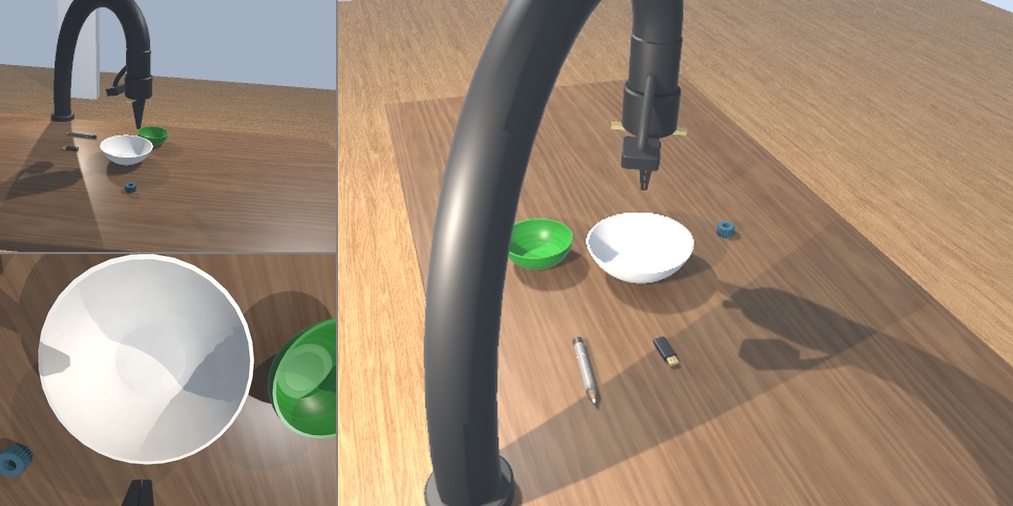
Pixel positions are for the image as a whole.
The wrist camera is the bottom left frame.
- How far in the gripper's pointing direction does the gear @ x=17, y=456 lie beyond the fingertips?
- 9.5 centimeters.
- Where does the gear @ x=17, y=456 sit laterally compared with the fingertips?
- Left: 13.6 centimeters.
